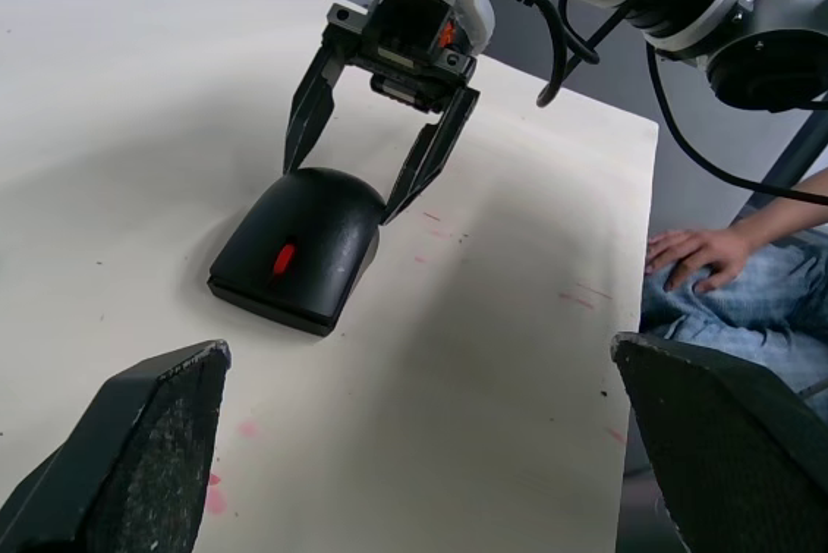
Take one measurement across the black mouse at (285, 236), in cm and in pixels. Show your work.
Physical size ≈ 6.0 cm
Edge pixels: (244, 218), (359, 270)
Apparent size = √((359 - 244)² + (270 - 218)²) = 126 px
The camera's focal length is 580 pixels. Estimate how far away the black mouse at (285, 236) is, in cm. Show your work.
Depth = focal length · physical size / apparent size = 580 · 6.0 / 126 = 27.6 cm
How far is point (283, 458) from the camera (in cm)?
19.7
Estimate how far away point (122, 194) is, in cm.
30.5
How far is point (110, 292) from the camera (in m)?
0.243
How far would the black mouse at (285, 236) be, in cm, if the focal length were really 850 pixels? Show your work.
Depth = focal length · physical size / apparent size = 850 · 6.0 / 126 = 40.5 cm
